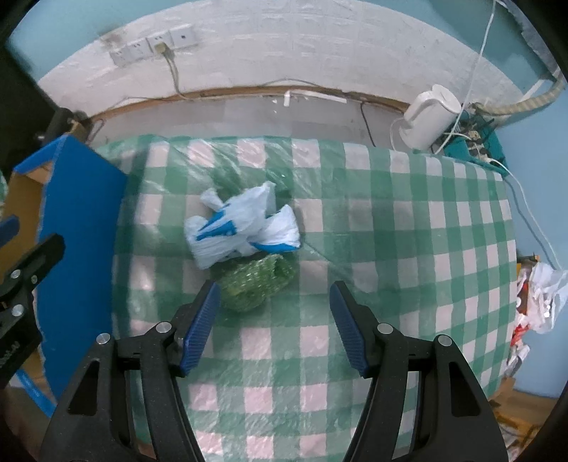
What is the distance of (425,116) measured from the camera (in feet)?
1.636

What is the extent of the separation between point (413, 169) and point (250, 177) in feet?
0.656

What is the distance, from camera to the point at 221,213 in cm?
18.1

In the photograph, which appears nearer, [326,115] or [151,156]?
[151,156]

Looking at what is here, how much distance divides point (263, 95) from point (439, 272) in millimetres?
774

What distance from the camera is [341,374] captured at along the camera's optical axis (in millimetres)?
195

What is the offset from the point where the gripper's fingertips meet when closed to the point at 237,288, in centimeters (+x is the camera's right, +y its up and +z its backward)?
(-3.2, -1.2, -4.7)

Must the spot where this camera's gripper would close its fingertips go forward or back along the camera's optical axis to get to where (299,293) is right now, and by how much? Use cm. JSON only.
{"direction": "forward", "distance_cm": 8.8}

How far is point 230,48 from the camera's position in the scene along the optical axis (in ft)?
1.655

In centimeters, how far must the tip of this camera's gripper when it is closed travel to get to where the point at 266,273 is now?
4.5

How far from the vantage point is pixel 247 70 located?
604mm

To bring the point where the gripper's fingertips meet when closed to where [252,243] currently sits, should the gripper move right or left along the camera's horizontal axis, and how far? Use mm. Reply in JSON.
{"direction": "left", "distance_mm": 21}

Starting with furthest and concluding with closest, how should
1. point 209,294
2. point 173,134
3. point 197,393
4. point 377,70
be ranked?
point 173,134 → point 377,70 → point 197,393 → point 209,294

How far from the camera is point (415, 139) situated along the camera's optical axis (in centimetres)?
60.9

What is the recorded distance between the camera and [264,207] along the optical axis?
18.2 centimetres

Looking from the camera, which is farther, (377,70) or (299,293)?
(377,70)

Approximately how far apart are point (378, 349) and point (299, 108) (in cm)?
78.7

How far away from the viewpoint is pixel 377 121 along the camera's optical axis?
67.9cm

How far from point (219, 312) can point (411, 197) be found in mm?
256

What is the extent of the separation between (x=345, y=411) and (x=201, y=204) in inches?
11.25

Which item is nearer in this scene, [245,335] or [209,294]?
[209,294]

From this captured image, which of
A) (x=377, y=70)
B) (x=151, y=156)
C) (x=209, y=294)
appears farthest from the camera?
(x=377, y=70)

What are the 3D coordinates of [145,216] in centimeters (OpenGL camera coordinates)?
(-14.2, 1.5, -21.1)

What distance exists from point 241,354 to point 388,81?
0.876 metres

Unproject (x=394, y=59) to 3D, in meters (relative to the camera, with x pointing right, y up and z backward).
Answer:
(0.391, 0.554, -0.468)

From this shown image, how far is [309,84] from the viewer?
66.0cm

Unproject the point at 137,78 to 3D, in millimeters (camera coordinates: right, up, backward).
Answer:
(-521, 578, -559)
